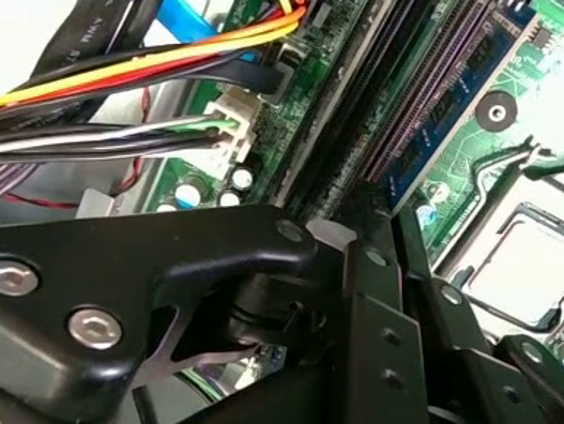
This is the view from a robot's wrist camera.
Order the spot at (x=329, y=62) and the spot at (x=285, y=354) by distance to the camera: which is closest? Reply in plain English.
Closer: the spot at (x=285, y=354)
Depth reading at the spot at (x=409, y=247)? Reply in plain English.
0.144 m from the camera.
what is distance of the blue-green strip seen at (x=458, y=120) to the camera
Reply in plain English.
Depth: 0.160 m.
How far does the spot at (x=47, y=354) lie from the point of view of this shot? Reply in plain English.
Depth: 0.069 m.
